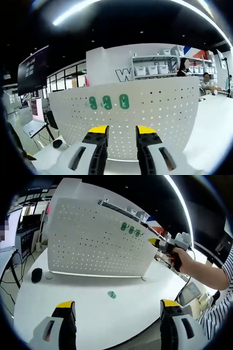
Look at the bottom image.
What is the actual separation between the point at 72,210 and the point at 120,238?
274 mm

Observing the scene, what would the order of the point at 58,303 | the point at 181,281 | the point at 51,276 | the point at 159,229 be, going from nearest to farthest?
the point at 58,303
the point at 51,276
the point at 181,281
the point at 159,229

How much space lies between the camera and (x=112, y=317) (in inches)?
10.04

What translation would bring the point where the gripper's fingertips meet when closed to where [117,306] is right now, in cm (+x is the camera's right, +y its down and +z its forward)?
(0.4, 13.5, 18.9)

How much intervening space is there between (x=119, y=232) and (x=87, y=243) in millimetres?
167

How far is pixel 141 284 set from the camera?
22.19 inches

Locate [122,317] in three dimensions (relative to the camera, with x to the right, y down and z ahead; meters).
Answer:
(0.021, 0.216, 0.265)

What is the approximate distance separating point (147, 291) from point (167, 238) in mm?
4853

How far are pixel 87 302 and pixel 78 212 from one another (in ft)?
1.228

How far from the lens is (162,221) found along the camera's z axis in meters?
3.049

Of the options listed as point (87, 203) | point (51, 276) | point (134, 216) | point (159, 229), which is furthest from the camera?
point (159, 229)

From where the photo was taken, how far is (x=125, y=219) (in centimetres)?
33.6

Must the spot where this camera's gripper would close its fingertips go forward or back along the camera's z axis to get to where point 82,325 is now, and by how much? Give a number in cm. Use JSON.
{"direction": "forward", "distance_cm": 5.7}

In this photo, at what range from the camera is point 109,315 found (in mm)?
260

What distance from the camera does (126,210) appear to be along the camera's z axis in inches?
81.31

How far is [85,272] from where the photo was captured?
40.4 centimetres

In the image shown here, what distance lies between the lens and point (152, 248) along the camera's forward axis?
535 mm

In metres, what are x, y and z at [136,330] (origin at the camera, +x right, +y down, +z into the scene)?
(0.079, 0.260, 0.221)

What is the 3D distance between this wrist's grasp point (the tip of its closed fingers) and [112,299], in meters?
0.246

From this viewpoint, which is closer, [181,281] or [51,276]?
[51,276]

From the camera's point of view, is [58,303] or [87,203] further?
[87,203]

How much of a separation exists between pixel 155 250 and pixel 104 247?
414 mm

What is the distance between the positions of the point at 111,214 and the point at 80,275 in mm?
356

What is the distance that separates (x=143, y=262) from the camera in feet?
1.857

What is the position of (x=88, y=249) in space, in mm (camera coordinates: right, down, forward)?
(-138, -73, 347)

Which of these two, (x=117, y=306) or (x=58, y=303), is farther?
(x=117, y=306)

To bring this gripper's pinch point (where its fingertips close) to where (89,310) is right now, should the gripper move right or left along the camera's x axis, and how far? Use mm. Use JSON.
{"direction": "left", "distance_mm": 102}
